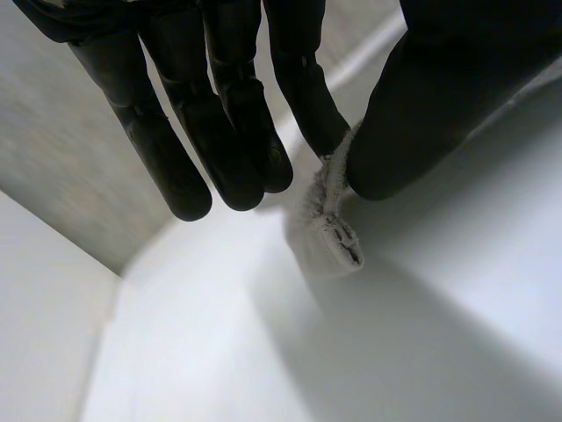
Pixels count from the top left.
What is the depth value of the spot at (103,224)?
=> Approximately 23.1 inches.
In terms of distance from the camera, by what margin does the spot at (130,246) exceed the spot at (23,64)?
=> Approximately 5.0 inches.
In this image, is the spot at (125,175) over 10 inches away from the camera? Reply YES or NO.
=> YES.
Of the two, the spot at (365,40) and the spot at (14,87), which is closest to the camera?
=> The spot at (14,87).
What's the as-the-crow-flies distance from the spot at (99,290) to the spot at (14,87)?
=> Approximately 12.7 inches.
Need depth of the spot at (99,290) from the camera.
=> Approximately 21.5 inches.
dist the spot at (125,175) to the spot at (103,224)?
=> Approximately 3.7 inches.
